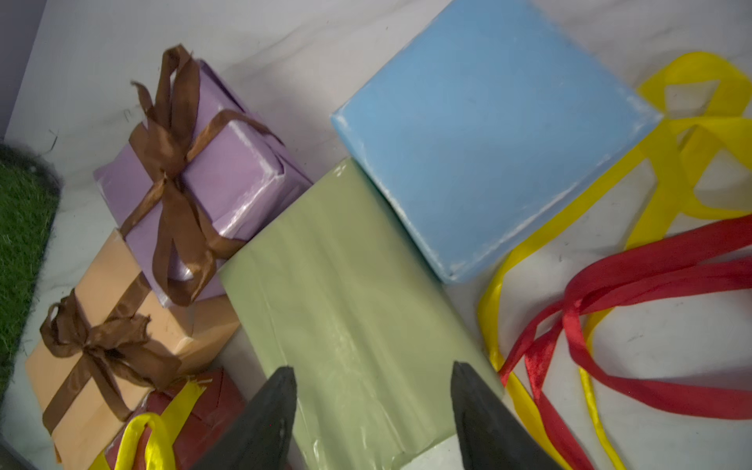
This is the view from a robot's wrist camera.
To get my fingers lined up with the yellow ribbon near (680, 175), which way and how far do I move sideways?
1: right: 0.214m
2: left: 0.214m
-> 1: right: 0.214m
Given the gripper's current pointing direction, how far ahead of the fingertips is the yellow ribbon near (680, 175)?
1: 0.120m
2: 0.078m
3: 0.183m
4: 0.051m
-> 1: 0.120m
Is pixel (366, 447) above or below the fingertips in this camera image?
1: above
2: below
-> 2: below
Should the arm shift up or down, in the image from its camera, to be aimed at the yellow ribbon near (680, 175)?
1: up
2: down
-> 1: up
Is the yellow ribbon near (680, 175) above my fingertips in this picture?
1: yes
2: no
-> 1: yes
